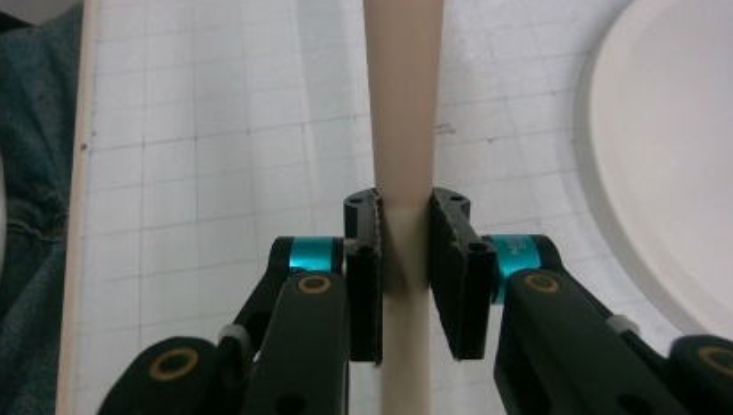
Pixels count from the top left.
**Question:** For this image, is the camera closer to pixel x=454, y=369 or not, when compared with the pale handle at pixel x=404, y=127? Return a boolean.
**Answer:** False

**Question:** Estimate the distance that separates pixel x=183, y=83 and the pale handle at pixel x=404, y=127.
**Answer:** 6 inches

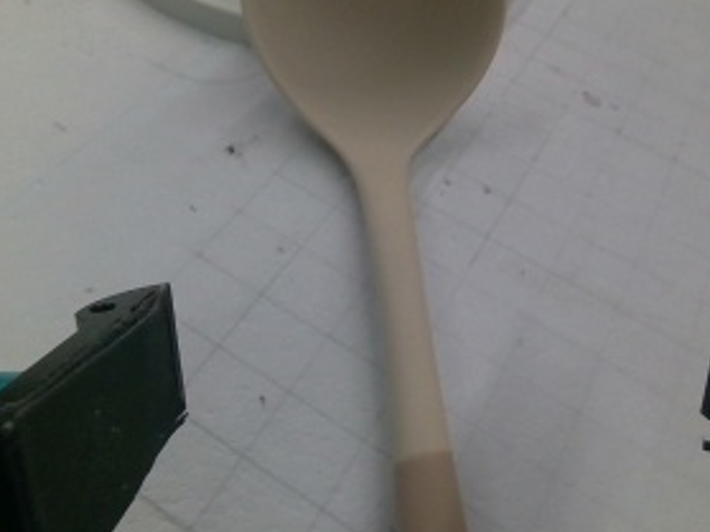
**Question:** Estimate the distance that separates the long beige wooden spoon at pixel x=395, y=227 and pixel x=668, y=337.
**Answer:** 4 inches

